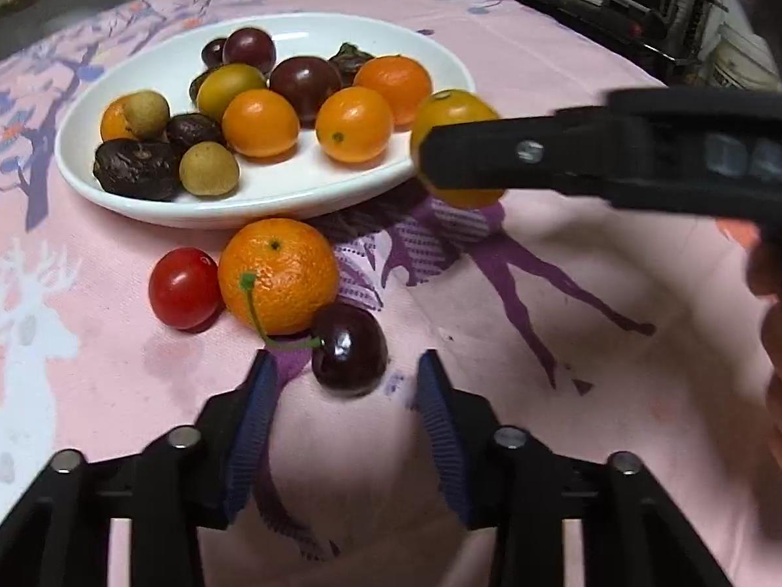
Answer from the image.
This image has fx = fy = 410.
Q: Putting the red cherry tomato near column 184, row 288 and the dark cherry near column 349, row 350 in a lunchbox without changing their sideways order in the image, on which side does the red cherry tomato near column 184, row 288 end up: right or left?
A: Left
Q: Which way should the camera pan to push the red cherry tomato near column 184, row 288 out of the frame as quickly as possible: right or left?
A: Right
